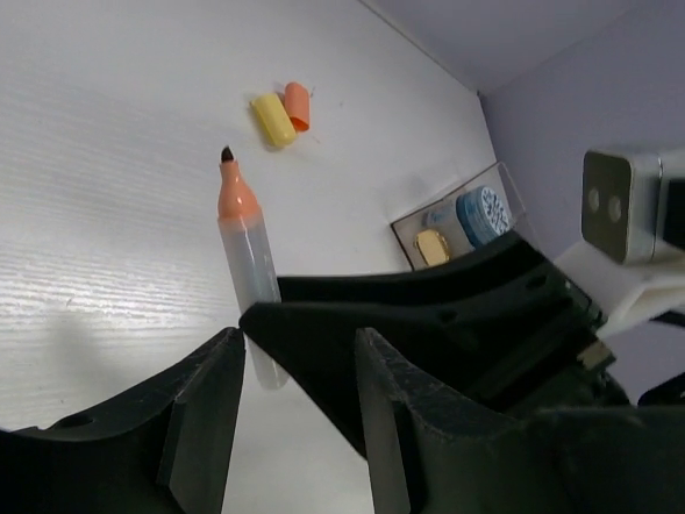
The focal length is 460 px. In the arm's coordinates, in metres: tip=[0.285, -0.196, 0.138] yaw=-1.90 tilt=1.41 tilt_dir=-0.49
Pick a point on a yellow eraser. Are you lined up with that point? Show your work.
Yellow eraser: pixel (268, 105)
Spot straight below the gripper: (133, 398)
Error right in the picture: about 0.058 m
Error up in the picture: about 0.232 m
Picture right, in the arm's axes = (cos(yaw), sin(yaw)) = (cos(-1.90), sin(-1.90)) = (-0.323, -0.946)
Picture up, in the arm's axes = (-sin(yaw), cos(yaw)) = (0.946, -0.323)
Move = error right * picture right + error up * picture up = 0.058 * (-0.323, -0.946) + 0.232 * (0.946, -0.323) = (0.201, -0.130) m
Goal = tip + move = (0.285, -0.196) + (0.201, -0.130) = (0.486, -0.326) m
Distance to move = sqrt(0.201^2 + (-0.130)^2) = 0.239 m
Lined up (within 0.02 m)? 0.239 >= 0.02, so no
